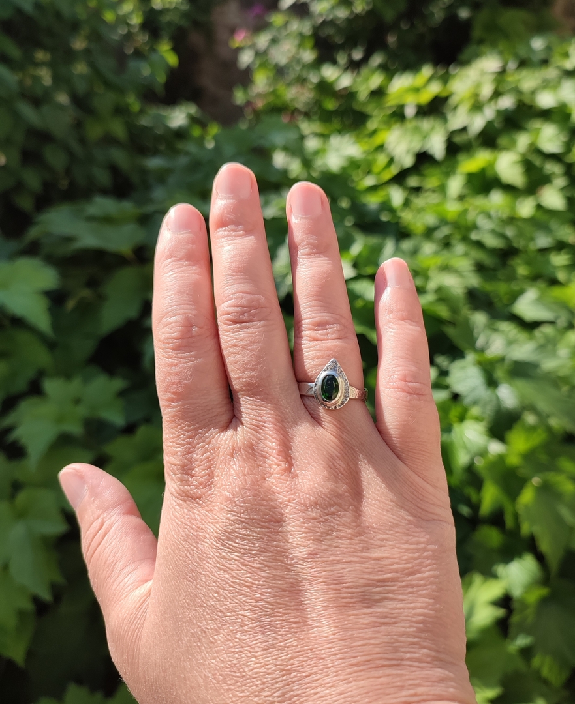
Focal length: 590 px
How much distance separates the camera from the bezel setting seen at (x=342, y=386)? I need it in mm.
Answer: about 172 mm
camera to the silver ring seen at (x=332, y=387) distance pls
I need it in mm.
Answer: about 172 mm
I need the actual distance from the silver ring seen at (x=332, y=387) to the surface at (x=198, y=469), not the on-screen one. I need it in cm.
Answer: about 4.6 cm
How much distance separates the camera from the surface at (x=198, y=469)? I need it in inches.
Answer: about 6.8 in
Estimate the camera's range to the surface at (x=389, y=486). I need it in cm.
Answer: about 16.6 cm
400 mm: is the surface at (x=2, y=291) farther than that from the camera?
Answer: no
